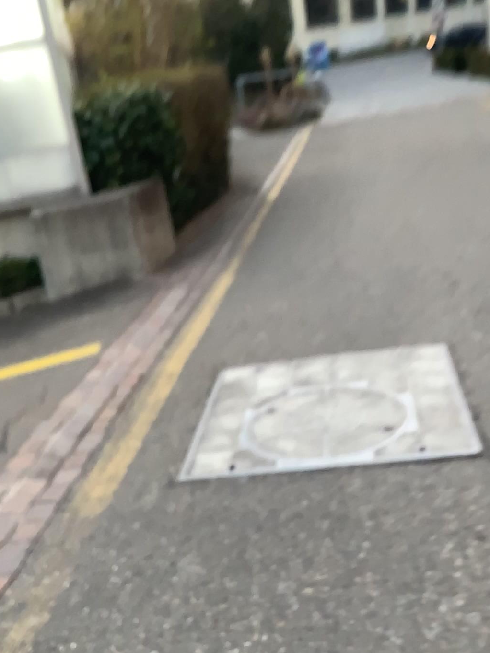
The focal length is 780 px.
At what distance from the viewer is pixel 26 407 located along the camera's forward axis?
147 inches

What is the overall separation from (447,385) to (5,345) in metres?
2.90

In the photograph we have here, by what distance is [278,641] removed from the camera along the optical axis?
6.42 feet

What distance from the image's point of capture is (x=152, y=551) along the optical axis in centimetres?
243

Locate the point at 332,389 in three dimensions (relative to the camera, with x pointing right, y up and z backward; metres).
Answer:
(0.38, -0.27, -3.34)

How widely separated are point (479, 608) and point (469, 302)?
8.04 ft

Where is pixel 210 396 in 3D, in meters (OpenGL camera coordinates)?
(-0.16, -0.31, -3.50)

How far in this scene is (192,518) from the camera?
257 cm

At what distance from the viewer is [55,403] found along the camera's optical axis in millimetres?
3683

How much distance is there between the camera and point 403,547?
2223mm

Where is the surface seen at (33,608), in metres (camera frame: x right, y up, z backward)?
(-0.61, -0.82, -2.27)

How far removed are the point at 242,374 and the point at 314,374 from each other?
1.18 feet

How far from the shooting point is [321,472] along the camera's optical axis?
8.90 ft

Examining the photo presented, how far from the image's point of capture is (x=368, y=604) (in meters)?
2.02

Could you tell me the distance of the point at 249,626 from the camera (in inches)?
79.8
